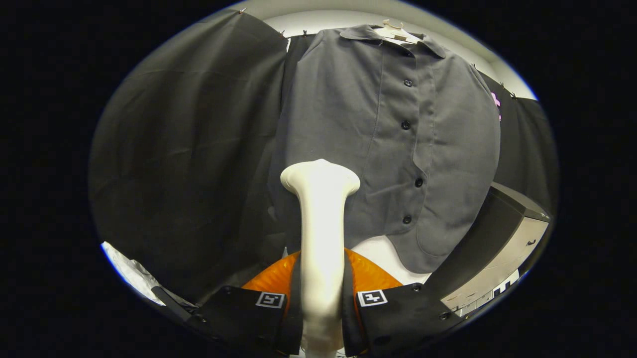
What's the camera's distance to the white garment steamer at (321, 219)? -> 0.134 m
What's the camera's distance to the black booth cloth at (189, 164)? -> 0.477 m
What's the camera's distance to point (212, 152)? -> 0.576 m
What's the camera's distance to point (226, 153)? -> 0.661 m
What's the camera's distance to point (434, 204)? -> 0.235 m
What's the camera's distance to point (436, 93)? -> 0.197 m
